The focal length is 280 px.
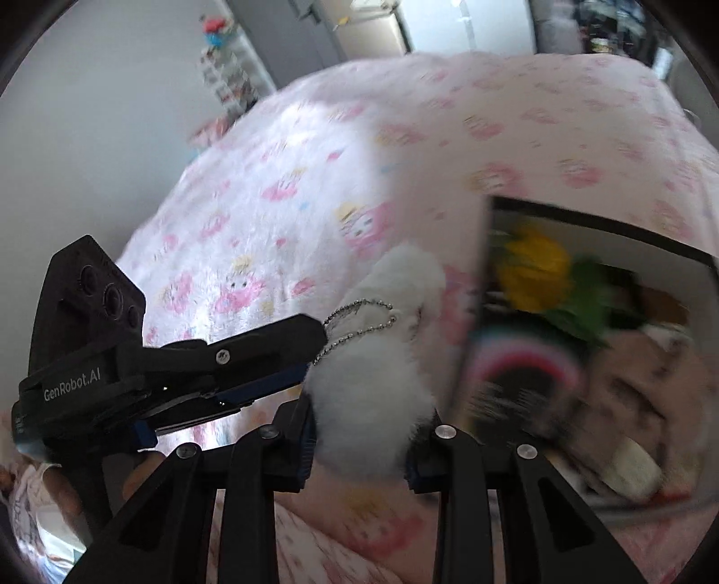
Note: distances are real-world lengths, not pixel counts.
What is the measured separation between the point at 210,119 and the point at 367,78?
1648 millimetres

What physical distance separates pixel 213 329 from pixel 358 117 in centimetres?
50.6

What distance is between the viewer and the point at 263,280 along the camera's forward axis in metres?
0.38

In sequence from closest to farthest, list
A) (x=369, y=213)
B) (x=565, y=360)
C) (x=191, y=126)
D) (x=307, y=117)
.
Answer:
(x=565, y=360) < (x=369, y=213) < (x=307, y=117) < (x=191, y=126)

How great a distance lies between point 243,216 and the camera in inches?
19.25

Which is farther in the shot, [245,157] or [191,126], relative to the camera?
[191,126]

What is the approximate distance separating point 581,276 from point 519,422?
0.15 metres

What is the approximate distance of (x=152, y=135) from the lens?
4.143 feet

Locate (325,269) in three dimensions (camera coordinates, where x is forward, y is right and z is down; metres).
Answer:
(0.355, -0.040, -0.049)

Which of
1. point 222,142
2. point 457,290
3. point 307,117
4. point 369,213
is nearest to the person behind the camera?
point 457,290

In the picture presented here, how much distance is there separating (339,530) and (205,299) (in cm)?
38.2

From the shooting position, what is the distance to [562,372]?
18.8 cm

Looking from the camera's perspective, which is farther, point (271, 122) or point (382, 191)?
point (271, 122)

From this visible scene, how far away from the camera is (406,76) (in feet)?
1.99

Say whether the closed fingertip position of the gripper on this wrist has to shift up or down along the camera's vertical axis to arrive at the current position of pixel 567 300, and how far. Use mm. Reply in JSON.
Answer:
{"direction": "up", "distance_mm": 43}

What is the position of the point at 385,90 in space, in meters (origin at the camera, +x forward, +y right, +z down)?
(0.582, 0.079, -0.586)

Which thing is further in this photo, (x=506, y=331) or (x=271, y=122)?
(x=271, y=122)

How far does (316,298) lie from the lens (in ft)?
1.11

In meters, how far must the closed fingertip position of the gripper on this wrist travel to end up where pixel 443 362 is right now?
0.15

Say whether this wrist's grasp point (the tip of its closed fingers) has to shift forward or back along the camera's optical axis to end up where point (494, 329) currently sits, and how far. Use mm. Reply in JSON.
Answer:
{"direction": "forward", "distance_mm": 99}

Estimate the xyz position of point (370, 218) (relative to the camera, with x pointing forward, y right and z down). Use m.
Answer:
(0.371, 0.020, -0.124)

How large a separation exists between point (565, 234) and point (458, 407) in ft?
0.64

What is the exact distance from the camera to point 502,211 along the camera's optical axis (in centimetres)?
22.1

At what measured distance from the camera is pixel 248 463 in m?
0.06

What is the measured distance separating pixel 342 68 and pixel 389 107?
23.43 inches

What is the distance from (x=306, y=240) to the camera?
0.39m

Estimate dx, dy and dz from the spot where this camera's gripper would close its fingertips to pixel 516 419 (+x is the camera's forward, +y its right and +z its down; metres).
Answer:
(0.057, 0.129, 0.054)
